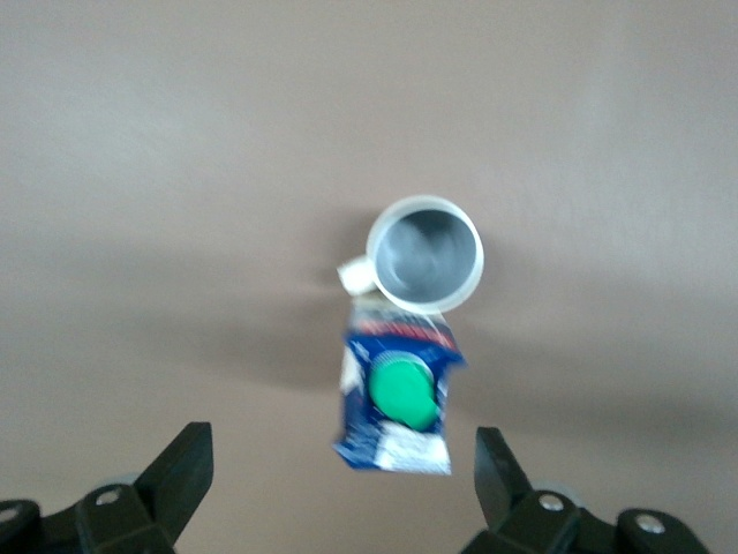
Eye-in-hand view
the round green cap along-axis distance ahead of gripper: 10.0 cm
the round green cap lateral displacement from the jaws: Right 2.8 cm
